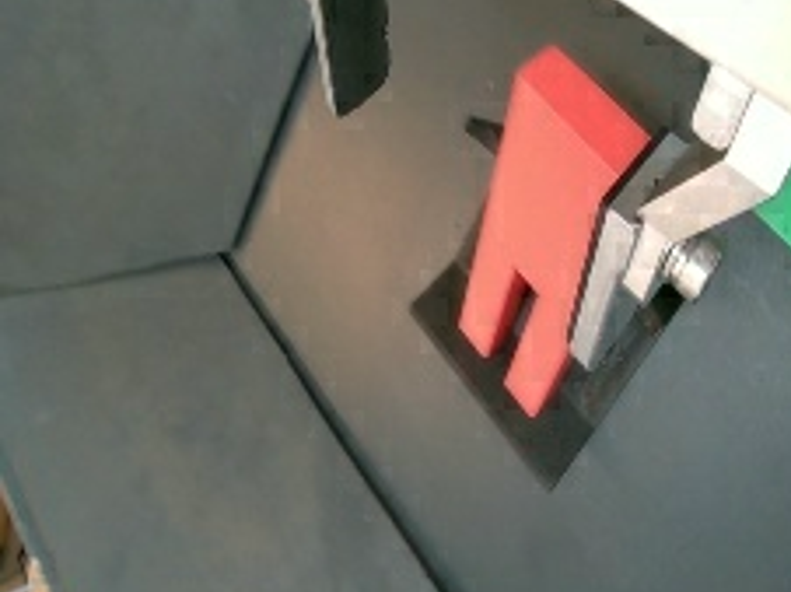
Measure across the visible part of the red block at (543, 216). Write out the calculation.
Physical size ≈ 14.6 cm
Endpoints: (497, 347), (591, 83)
Size in pixels = √((591 − 497)² + (347 − 83)²) = 280 px
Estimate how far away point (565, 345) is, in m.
0.27
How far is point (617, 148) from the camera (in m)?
0.21
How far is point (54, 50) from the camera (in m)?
0.39
